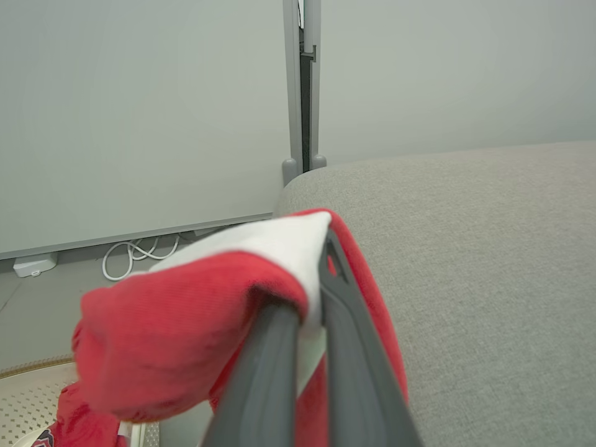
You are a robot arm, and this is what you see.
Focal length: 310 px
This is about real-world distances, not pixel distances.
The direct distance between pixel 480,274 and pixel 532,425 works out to 12.3 cm.
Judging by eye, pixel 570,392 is 18.7 cm from the camera.
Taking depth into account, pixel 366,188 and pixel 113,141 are 57.5 cm apart.
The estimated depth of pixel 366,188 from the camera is 41.3 cm.
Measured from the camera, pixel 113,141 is 67.3 cm away.
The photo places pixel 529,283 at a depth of 25.5 cm.
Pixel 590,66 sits 75.0 cm from the camera.
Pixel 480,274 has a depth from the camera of 26.8 cm.
